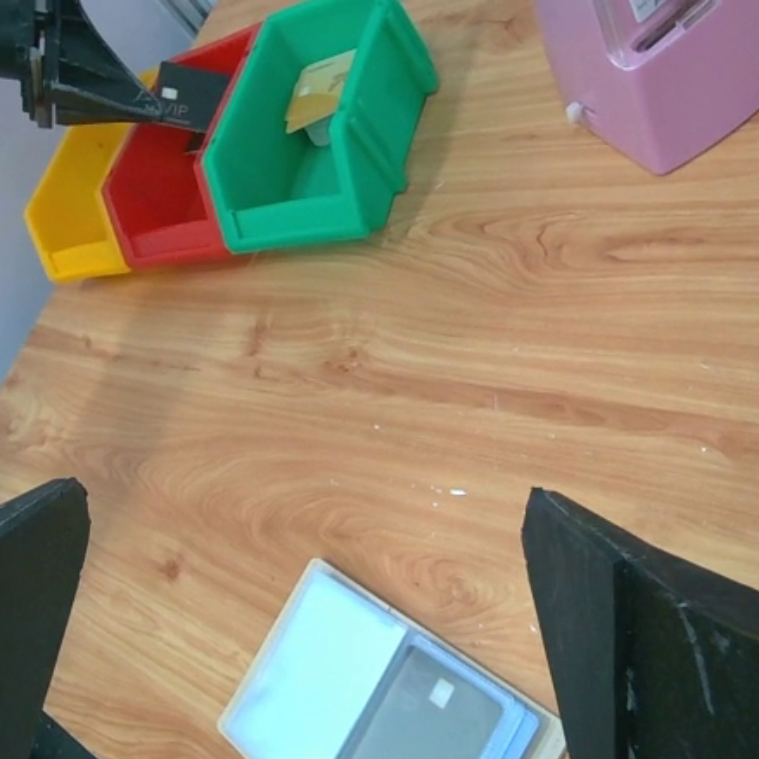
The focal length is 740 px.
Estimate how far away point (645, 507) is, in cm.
31.9
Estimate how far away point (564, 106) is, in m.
0.454
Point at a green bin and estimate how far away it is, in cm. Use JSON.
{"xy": [299, 211], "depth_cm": 48.4}
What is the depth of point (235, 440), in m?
0.488
